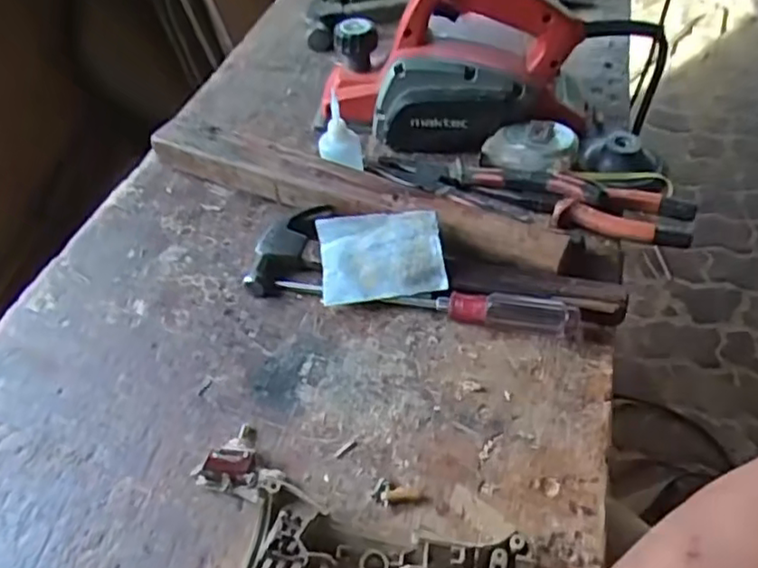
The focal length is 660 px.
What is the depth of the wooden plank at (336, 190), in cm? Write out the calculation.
Edges: (156, 132), (560, 261)
Real size parallel to the image plane: about 37.4 cm
Apparent size = sqrt((560 - 156)^2 + (261 - 132)^2) = 424 px
Depth = focal length * real size / apparent size = 660 * 37.4 / 424 = 58.2 cm
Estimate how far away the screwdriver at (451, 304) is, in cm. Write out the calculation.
Edges: (274, 283), (579, 320)
Real size parallel to the image plane: about 23.1 cm
Apparent size = sqrt((579 - 274)^2 + (320 - 283)^2) = 307 px
Depth = focal length * real size / apparent size = 660 * 23.1 / 307 = 49.7 cm
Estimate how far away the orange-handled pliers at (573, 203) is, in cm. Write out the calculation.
Edges: (451, 172), (692, 220)
Real size parallel to the image plane: about 20.8 cm
Apparent size = sqrt((692 - 451)^2 + (220 - 172)^2) = 246 px
Depth = focal length * real size / apparent size = 660 * 20.8 / 246 = 55.8 cm
